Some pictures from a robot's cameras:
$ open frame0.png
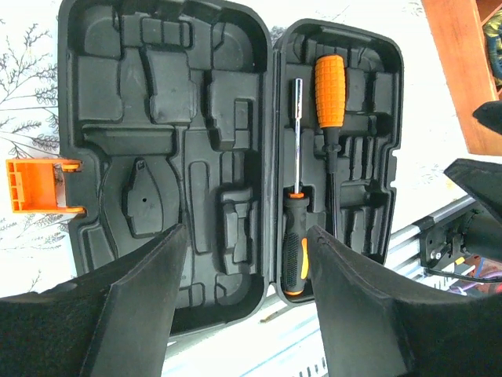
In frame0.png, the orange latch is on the left.
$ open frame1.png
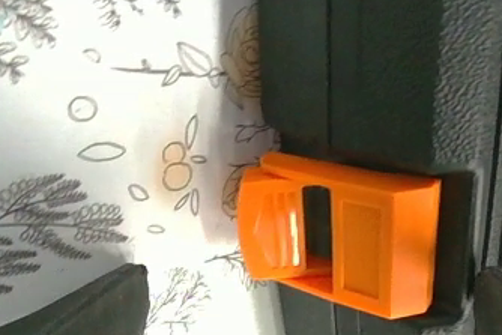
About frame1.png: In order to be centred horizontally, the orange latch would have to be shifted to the left.
